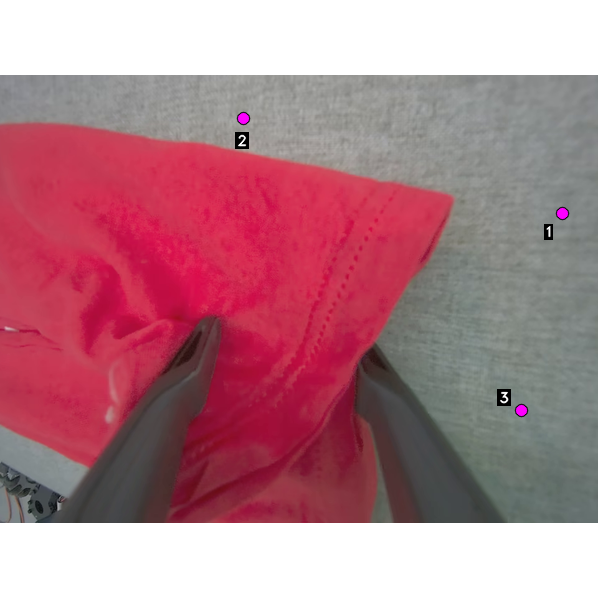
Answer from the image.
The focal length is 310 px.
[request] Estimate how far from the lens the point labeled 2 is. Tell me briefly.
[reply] About 9.0 centimeters from the camera.
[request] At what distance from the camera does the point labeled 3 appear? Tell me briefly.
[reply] The depth is 8.7 centimeters.
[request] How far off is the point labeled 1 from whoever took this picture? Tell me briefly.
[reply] Roughly 7.5 centimeters from the viewpoint.
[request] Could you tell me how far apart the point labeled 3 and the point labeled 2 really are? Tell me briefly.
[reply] Somewhere around 11.4 centimeters.
